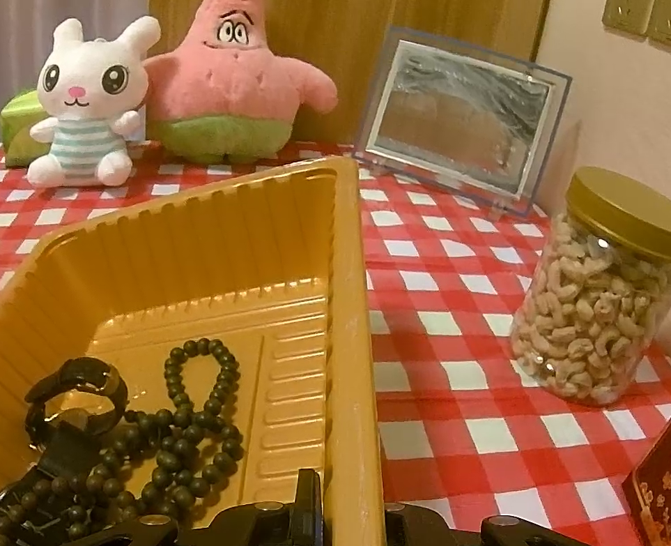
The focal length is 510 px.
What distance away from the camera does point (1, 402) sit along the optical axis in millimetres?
203

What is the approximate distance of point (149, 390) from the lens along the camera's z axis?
23.8 centimetres

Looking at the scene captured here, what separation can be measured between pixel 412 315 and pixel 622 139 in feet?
1.031

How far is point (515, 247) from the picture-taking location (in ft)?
1.643

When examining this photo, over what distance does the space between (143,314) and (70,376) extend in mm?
96

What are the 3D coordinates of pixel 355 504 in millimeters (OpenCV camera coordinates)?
(4, 47, 100)

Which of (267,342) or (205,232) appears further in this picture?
(205,232)

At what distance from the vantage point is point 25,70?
1.274 meters

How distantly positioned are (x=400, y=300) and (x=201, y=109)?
295 millimetres

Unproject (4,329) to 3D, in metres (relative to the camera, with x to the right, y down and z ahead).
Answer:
(-0.165, 0.022, 0.221)

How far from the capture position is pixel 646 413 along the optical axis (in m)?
0.317

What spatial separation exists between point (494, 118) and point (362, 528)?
0.533 metres

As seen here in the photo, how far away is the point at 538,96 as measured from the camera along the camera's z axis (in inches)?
20.55

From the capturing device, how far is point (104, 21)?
1.259 meters

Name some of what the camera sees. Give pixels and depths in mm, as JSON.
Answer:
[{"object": "yellow tray", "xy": [351, 308], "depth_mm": 161}, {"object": "cashew jar", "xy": [602, 301], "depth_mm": 289}]

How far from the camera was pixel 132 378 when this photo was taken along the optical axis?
0.249 m

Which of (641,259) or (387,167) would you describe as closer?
(641,259)

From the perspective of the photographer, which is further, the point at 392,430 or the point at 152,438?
the point at 392,430
